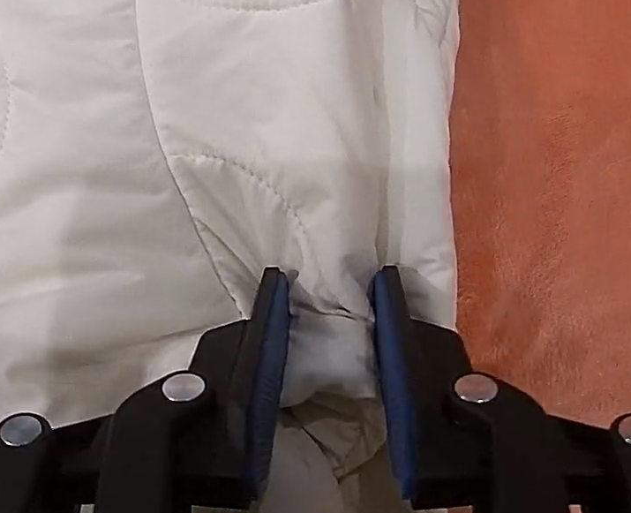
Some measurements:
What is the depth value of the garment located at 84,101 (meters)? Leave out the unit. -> 0.110
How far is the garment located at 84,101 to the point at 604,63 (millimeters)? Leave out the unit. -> 155
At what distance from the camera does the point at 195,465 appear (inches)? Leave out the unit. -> 2.8
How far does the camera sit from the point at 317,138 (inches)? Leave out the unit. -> 4.3
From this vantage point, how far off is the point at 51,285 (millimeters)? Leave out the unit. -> 103
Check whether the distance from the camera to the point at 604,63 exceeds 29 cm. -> No
